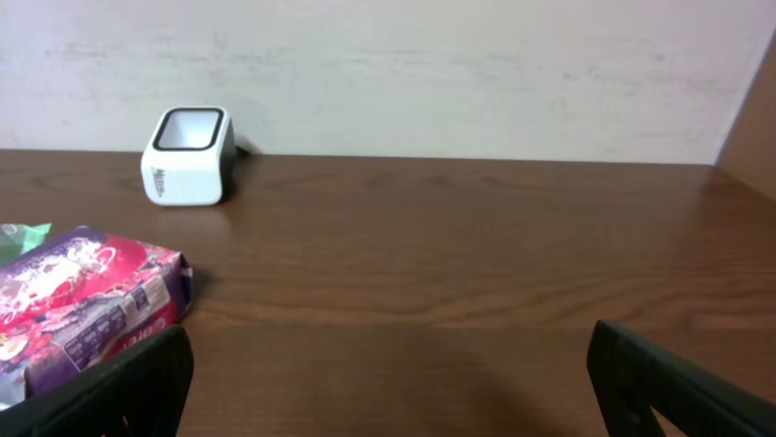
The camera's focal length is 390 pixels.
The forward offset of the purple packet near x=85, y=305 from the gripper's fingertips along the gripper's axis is 5.2 in.
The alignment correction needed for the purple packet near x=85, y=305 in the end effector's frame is 7.6 in to the left and 3.4 in down.
